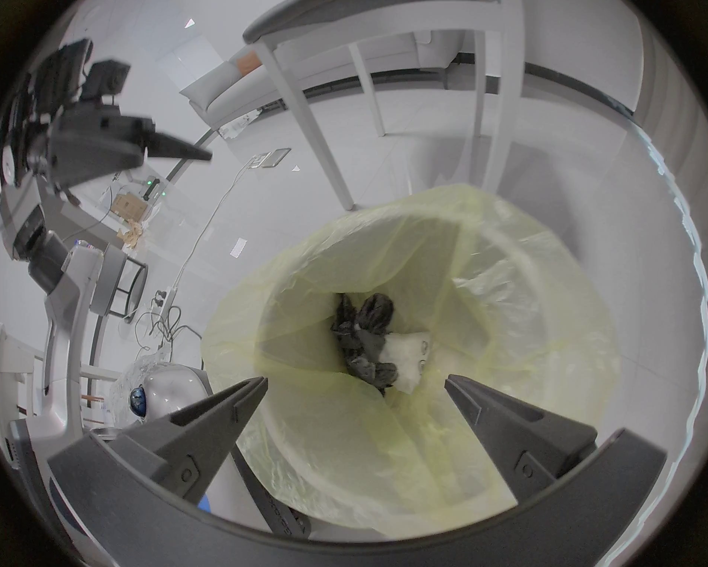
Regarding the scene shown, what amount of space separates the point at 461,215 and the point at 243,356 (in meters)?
0.200

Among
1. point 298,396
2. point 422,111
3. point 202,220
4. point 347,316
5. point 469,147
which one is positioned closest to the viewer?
point 298,396

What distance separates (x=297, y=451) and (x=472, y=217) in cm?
20.6

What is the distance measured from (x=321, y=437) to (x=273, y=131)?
1.496 meters

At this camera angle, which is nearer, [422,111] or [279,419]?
[279,419]

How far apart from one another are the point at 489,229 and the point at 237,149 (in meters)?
1.731

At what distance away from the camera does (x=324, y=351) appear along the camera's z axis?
0.208 m

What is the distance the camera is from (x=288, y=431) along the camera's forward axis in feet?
0.383

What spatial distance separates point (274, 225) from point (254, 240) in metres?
0.089

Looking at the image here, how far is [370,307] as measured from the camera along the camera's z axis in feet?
0.717

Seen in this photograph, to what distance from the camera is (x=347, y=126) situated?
709mm

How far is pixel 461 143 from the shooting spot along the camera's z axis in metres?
0.472

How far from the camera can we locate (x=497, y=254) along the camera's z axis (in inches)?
4.62

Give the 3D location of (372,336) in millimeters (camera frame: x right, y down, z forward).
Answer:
(21, 61, 220)

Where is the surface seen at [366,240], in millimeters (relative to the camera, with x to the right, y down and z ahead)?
(11, -37, 165)

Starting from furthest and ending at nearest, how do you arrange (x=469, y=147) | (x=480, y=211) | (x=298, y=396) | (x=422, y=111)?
(x=422, y=111) > (x=469, y=147) > (x=298, y=396) > (x=480, y=211)

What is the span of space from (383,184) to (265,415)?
1.809 ft

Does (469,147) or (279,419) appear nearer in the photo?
(279,419)

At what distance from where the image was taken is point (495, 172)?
0.255 meters

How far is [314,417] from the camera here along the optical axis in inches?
5.53

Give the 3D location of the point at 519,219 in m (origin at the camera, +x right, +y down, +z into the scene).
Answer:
(0.113, -0.044, 0.104)

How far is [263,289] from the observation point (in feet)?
0.535

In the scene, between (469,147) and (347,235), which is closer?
(347,235)
